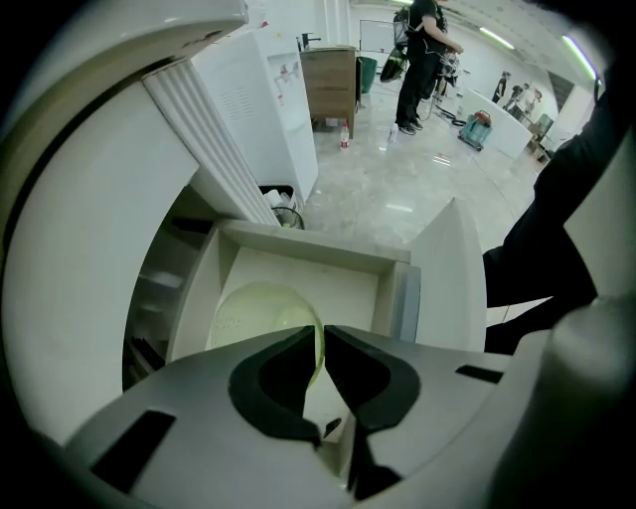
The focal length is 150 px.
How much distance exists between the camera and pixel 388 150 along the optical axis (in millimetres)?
1058

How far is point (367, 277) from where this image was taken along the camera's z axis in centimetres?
17.3

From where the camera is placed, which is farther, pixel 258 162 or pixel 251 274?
pixel 258 162

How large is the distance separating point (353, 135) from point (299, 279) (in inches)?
61.79

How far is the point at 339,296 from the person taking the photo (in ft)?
0.557

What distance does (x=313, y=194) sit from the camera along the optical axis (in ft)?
3.068

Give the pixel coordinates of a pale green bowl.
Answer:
(260, 311)

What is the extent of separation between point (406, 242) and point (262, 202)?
790 millimetres

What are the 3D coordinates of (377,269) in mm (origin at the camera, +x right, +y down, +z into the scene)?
(67, 18, 163)

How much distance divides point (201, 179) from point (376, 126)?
1848mm

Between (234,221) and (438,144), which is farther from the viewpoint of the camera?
(438,144)

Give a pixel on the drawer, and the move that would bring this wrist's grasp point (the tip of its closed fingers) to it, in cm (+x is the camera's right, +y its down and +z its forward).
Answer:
(299, 261), offset (-3.1, -4.3, 7.5)

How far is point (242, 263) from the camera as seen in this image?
7.47 inches

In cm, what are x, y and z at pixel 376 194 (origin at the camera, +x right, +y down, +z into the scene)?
(37.4, -38.5, 88.9)

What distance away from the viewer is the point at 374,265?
0.158 metres

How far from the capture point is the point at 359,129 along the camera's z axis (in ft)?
4.023

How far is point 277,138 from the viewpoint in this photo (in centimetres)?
51.3

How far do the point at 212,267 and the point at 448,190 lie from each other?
140.6cm

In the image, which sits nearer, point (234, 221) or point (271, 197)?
point (234, 221)
